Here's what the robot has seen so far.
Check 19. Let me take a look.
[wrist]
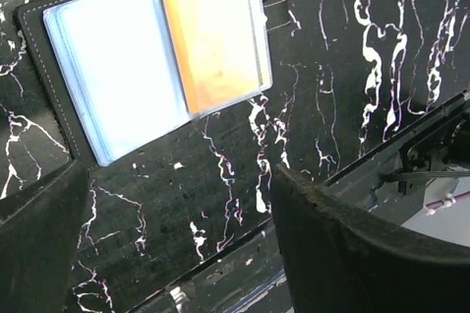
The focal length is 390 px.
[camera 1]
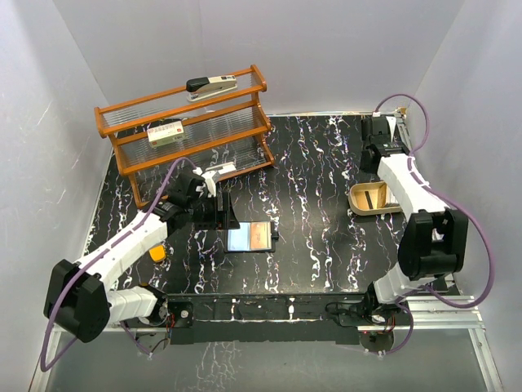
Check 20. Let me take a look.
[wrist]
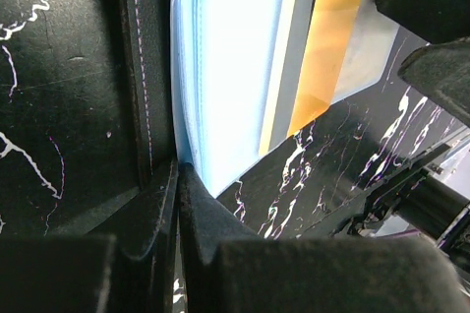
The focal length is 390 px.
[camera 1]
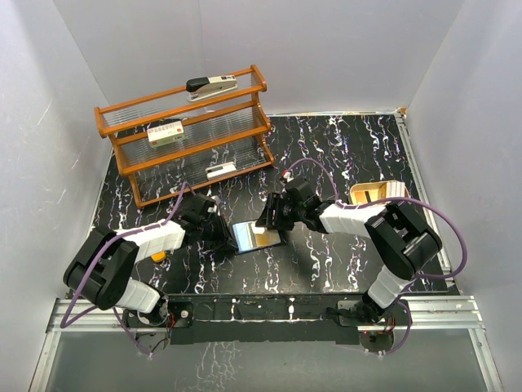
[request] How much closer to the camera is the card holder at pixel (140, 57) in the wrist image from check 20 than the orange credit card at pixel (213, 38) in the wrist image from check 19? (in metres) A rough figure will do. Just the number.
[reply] 0.14
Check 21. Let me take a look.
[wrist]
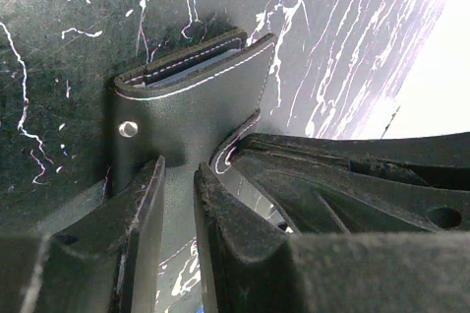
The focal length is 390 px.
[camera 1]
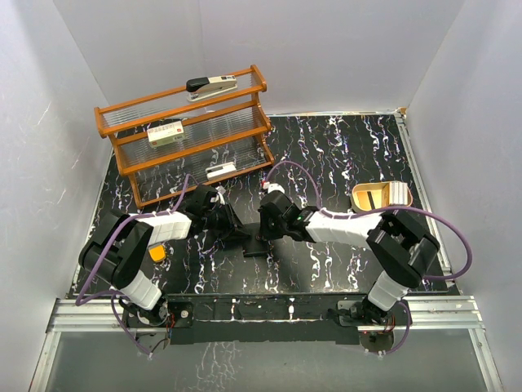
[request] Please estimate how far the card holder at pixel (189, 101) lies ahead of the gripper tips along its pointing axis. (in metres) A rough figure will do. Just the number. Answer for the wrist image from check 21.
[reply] 0.01
